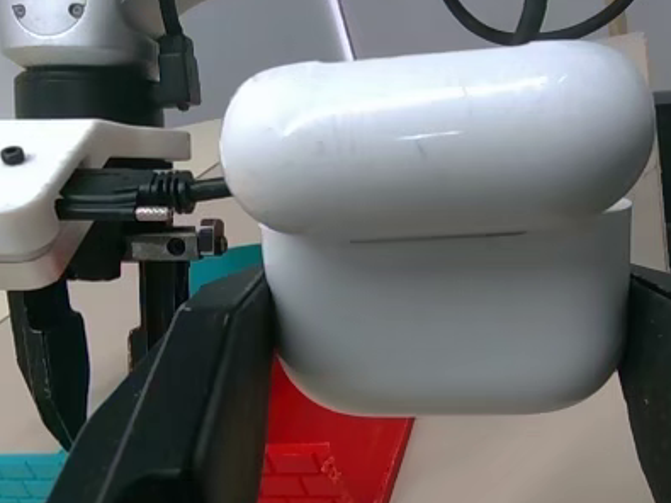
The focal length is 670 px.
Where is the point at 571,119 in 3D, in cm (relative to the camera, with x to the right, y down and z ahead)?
(2.5, -1.4, 6.8)

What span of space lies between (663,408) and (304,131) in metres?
0.053

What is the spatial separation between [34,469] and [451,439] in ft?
0.451

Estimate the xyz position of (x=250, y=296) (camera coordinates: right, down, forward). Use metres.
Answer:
(-0.010, 0.006, 0.085)

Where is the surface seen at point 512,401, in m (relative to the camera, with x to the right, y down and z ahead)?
(0.024, 0.020, 0.088)

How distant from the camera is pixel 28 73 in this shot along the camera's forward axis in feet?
0.723

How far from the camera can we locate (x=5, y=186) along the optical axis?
0.159 m

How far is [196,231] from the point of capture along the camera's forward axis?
8.43 inches

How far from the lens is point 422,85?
7.3 cm

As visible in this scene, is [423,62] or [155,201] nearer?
[423,62]

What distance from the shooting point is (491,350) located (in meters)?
0.087

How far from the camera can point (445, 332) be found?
87 mm

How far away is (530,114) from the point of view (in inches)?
2.71

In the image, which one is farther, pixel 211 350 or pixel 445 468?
pixel 445 468

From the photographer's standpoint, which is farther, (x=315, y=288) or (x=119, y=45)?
(x=119, y=45)

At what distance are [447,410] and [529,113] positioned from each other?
0.140ft

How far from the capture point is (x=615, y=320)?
84mm

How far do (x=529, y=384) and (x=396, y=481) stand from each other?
0.432 ft

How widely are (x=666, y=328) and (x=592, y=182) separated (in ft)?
0.069

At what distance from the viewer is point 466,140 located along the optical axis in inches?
2.77

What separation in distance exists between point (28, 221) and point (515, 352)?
0.117 metres
